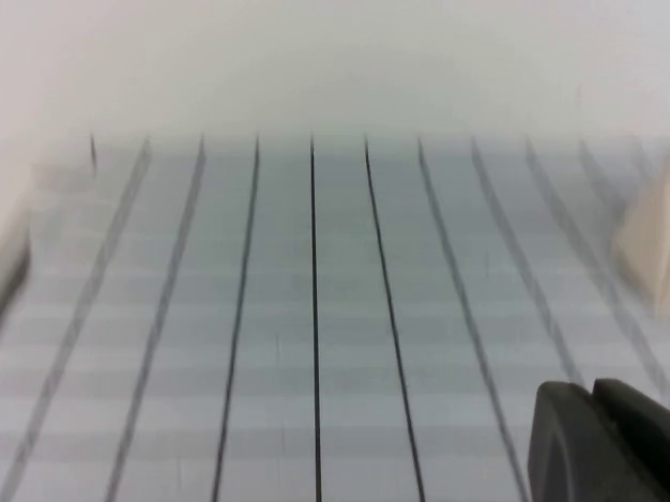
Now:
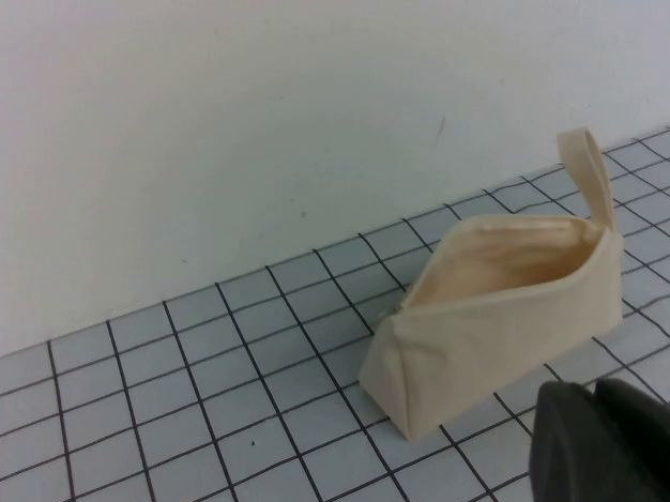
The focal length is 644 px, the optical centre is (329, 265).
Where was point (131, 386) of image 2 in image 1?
[378, 192]
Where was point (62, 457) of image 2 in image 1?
[310, 218]
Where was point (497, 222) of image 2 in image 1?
out of view
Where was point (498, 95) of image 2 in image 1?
out of view
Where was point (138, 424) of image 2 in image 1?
[380, 216]
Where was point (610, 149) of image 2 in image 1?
out of view
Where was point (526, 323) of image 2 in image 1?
out of view
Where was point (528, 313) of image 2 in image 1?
out of view
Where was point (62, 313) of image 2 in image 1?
[333, 123]
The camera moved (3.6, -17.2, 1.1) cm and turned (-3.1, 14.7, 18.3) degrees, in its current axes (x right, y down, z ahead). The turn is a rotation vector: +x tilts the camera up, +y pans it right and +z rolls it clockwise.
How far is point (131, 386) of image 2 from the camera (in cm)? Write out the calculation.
Match in image 1: (378, 192)
Lens distortion: small
Corrected for the turn = (378, 192) rotated by (3.1, -14.7, -18.3) degrees = (182, 170)
Shift in y = 170 − 386 = -216 px
Pixels from centre = 170 − 265 = -95 px
Depth = (focal length × move down − pixels from centre × move ahead) ÷ shift = (644 × (-17.2) − (-95) × 1.1) ÷ (-216) = (-11076.8 − (-104.5)) ÷ (-216) = -10972.3 ÷ (-216) = 50.8 cm
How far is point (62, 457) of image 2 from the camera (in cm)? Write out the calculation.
Match in image 1: (310, 218)
Lens distortion: small
Corrected for the turn = (310, 218) rotated by (3.1, -14.7, -18.3) degrees = (121, 216)
Shift in y = 216 − 457 = -241 px
Pixels from centre = 216 − 265 = -49 px
Depth = (focal length × move down − pixels from centre × move ahead) ÷ shift = (644 × (-17.2) − (-49) × 1.1) ÷ (-241) = (-11076.8 − (-53.9)) ÷ (-241) = -11022.9 ÷ (-241) = 45.7 cm
